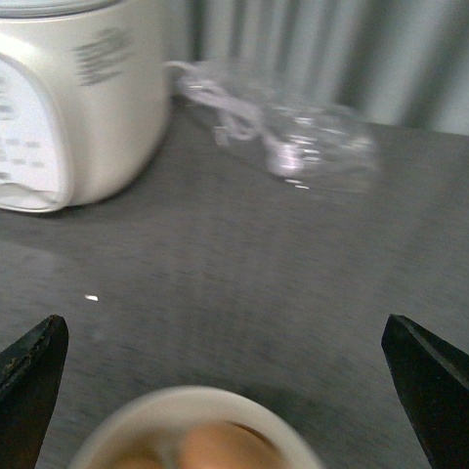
alignment offset from the tool axis to the white bowl @ column 160, row 415:
left by 2 cm, then down by 11 cm
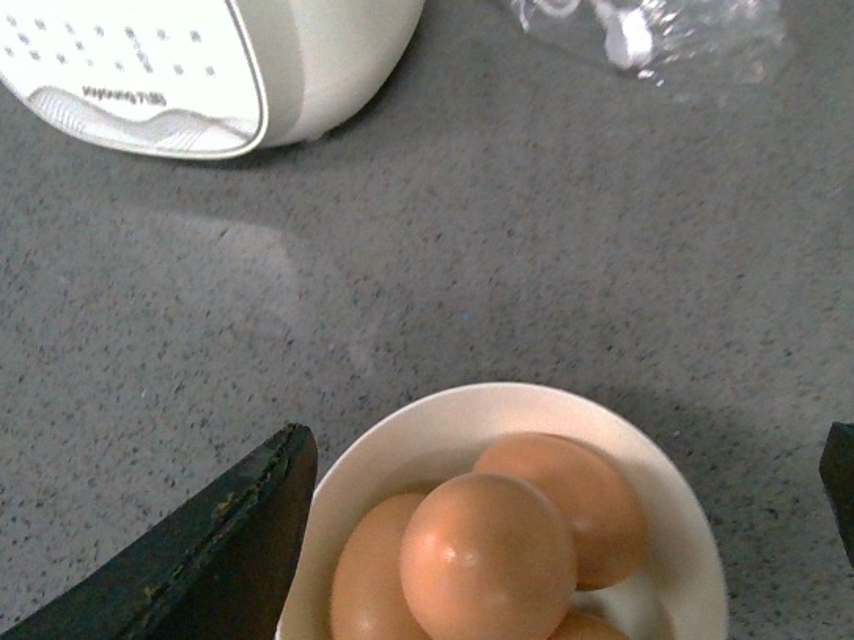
alignment offset from the tool axis to the white bowl @ column 669, row 607:
right by 4 cm, then down by 9 cm
